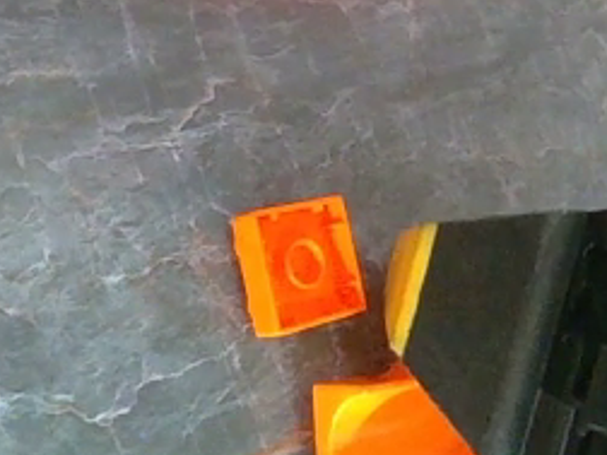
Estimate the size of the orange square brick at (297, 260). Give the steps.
Real span: about 3.2 cm
Edge pixels: (285, 206), (312, 325)
Span in the image = sqrt((312 - 285)^2 + (325 - 206)^2) = 122 px
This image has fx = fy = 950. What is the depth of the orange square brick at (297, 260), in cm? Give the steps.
Distance = focal length * real span / span in the image = 950 * 3.2 / 122 = 24.9 cm
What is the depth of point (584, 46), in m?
0.373
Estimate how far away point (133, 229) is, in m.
0.234
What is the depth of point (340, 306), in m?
0.254
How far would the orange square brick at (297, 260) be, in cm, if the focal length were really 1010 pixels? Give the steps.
Distance = focal length * real span / span in the image = 1010 * 3.2 / 122 = 26.5 cm
